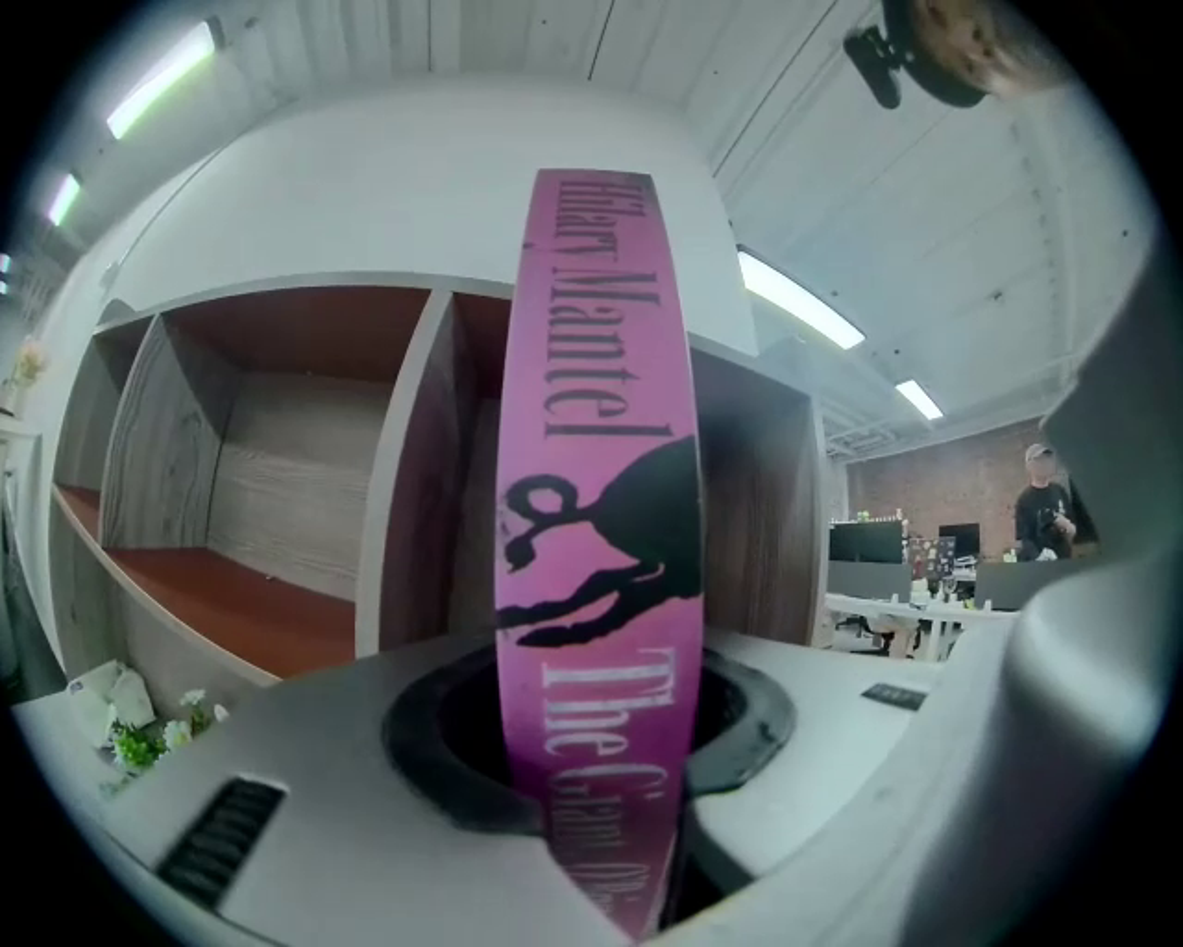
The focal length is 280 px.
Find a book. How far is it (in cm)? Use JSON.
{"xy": [601, 535], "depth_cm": 5.7}
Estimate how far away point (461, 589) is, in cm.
21.6
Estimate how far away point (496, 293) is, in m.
0.128
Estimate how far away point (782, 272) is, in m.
1.110
